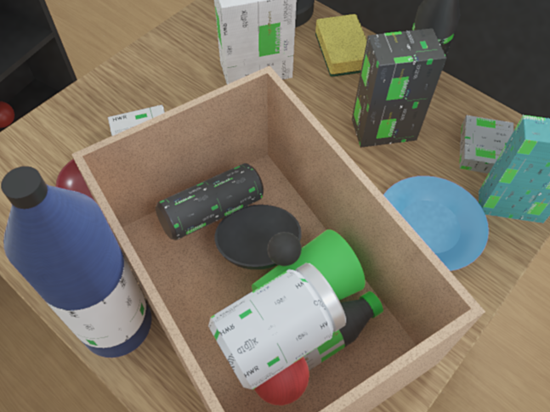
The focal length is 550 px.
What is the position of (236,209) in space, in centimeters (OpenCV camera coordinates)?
(-4.9, 0.4, 70.8)

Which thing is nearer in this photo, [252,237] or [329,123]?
[252,237]

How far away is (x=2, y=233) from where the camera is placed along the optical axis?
29.55 inches

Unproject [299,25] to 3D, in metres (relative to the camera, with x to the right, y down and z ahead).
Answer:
(0.043, -0.318, 0.968)

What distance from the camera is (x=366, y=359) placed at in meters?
0.661

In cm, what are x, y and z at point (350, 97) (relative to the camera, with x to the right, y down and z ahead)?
(12.2, -17.5, 88.8)

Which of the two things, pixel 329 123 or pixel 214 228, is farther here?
pixel 329 123

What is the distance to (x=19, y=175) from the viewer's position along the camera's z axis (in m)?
0.424

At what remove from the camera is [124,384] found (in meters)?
0.646

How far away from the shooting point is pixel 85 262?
473 millimetres

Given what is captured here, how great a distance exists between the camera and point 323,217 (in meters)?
0.742

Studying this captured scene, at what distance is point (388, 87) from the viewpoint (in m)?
0.728

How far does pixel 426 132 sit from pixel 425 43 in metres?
0.173

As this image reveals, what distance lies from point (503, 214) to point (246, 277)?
1.200 feet

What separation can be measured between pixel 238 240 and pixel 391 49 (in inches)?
12.41

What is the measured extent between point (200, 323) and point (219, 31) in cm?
44.0

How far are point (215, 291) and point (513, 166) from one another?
40.1 centimetres

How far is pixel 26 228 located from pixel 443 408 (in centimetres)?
133.8

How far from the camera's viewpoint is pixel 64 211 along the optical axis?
17.77 inches

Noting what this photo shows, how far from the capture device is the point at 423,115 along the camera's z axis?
79.2cm
